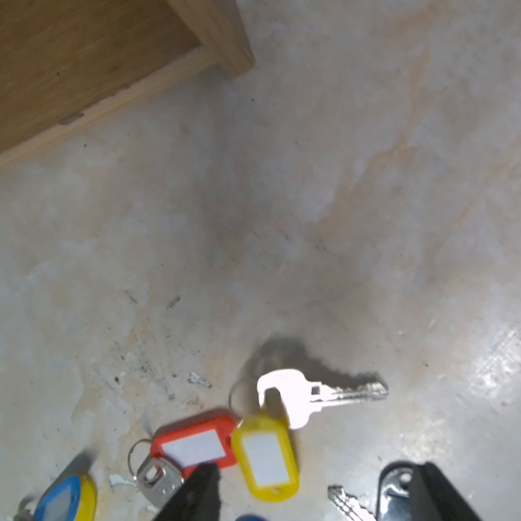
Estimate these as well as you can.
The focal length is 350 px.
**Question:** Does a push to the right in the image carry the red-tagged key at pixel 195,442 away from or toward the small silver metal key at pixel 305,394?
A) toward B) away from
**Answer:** A

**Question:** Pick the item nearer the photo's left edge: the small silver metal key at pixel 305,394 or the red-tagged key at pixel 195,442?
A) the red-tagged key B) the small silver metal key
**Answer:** A

